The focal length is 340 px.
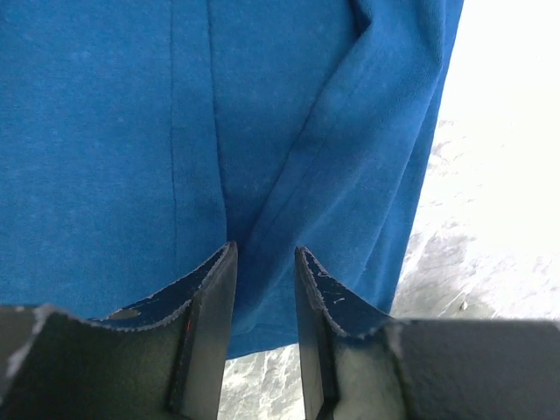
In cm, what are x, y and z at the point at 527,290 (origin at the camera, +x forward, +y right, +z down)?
(30.6, 22.5, 7.1)

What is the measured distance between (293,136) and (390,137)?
4.9 centimetres

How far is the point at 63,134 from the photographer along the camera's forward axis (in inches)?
5.04

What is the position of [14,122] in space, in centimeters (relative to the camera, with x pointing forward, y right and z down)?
(12.1, -9.4, -3.2)

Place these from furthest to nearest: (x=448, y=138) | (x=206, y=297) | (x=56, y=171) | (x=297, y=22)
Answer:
(x=448, y=138) > (x=297, y=22) > (x=56, y=171) > (x=206, y=297)

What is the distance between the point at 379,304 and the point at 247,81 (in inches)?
6.46

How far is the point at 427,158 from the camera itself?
0.667ft

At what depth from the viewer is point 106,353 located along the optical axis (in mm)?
47

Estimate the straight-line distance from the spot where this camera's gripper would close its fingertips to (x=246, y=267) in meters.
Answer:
0.032

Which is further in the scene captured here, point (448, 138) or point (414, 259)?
point (414, 259)

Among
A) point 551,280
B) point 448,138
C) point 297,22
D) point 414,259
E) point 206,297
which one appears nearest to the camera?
point 206,297

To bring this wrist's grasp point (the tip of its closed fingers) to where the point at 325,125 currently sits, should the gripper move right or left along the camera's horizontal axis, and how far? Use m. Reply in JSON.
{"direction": "right", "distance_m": 0.029}

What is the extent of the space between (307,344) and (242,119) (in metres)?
0.105

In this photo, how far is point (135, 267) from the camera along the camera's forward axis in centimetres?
15.4

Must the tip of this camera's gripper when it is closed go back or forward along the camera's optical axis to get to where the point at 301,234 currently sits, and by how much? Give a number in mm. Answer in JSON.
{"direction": "forward", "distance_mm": 26}

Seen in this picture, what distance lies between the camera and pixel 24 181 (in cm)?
12.7

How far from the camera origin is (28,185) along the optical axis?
0.421 ft

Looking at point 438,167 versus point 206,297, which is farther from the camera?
point 438,167

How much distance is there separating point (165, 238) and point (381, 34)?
5.36 inches

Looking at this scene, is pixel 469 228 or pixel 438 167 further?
pixel 469 228

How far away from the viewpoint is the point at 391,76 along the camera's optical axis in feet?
0.537

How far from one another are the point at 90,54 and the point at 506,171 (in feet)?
0.869

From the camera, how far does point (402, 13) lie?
0.156 m

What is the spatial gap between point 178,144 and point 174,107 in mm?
15

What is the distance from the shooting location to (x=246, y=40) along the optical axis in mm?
149

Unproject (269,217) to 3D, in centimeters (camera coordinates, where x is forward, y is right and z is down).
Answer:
(17.3, -0.5, 0.3)

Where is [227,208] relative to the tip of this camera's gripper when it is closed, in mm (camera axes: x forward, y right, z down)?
(19, -19, -19)
